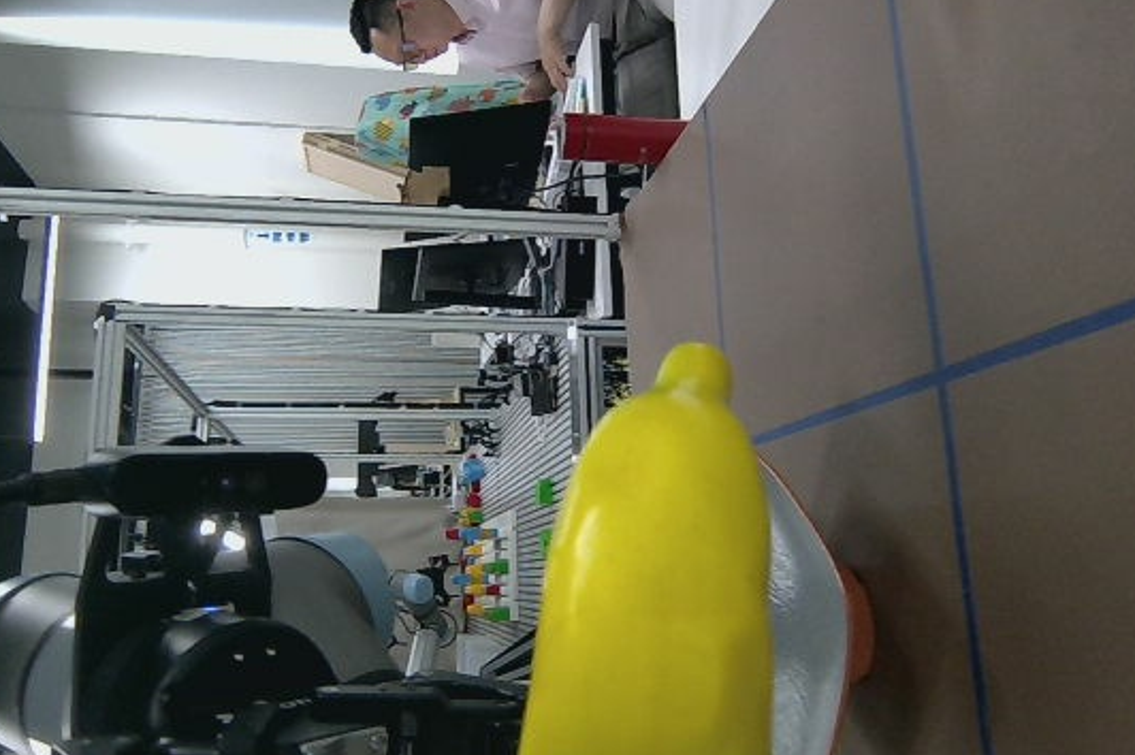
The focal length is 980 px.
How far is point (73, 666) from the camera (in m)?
0.328
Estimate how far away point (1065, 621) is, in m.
0.586
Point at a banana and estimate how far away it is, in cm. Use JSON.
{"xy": [645, 745], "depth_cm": 12.4}
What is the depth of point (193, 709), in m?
0.302
